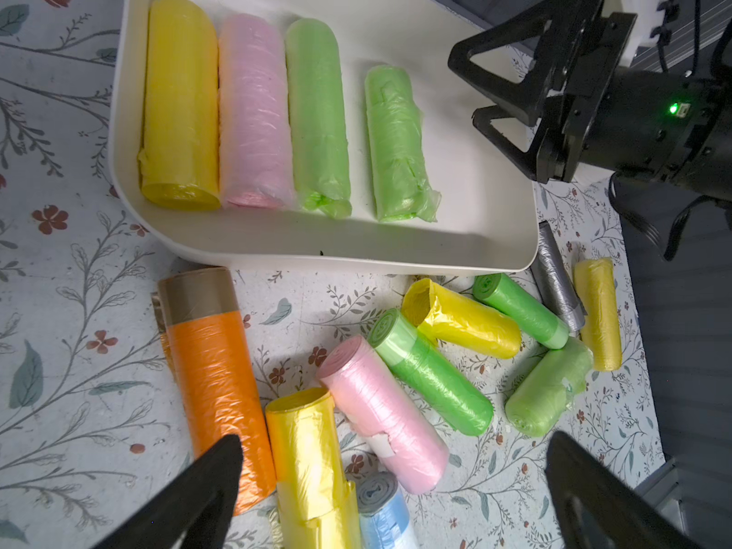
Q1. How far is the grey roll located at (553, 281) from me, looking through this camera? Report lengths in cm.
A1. 40 centimeters

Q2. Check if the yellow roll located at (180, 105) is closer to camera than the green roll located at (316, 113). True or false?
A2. true

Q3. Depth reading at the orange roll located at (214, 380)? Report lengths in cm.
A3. 20 centimeters

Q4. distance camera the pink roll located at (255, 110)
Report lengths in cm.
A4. 23 centimeters

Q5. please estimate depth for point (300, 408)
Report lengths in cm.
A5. 22 centimeters

